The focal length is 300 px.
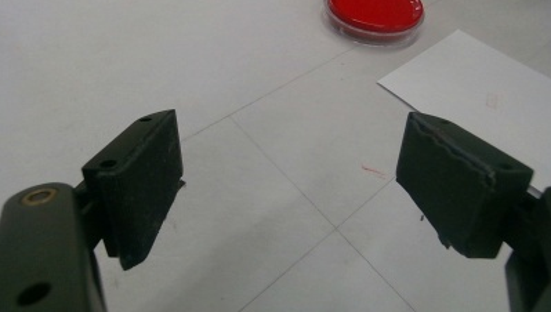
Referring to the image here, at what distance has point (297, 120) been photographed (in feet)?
0.610

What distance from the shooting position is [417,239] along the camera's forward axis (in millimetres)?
146

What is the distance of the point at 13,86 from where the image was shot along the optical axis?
188 mm

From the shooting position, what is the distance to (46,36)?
21.9 cm

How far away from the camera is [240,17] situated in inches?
9.68

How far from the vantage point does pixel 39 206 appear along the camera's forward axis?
6.4 cm

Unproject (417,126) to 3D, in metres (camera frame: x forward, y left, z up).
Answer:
(0.088, -0.042, 0.009)

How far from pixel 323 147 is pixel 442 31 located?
16.5 cm

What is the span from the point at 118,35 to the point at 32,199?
0.652 ft

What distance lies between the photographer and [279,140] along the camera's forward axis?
0.578ft

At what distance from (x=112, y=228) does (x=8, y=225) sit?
0.77 inches

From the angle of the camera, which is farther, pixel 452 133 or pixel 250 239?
pixel 250 239

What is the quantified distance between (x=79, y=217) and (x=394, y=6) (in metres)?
0.265

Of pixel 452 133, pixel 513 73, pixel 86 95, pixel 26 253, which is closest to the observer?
pixel 26 253

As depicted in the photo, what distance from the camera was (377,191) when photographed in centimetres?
16.1

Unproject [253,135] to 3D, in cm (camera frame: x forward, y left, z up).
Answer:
(17.7, 1.3, 1.2)

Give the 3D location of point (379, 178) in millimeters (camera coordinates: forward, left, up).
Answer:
(165, -57, -13)

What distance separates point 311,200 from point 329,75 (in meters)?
0.099

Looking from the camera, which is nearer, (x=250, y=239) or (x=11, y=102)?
(x=250, y=239)

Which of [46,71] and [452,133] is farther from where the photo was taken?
[46,71]

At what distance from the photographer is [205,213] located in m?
0.148

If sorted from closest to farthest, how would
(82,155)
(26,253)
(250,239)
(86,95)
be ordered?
(26,253) → (250,239) → (82,155) → (86,95)

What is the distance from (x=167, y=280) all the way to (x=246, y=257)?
35 millimetres
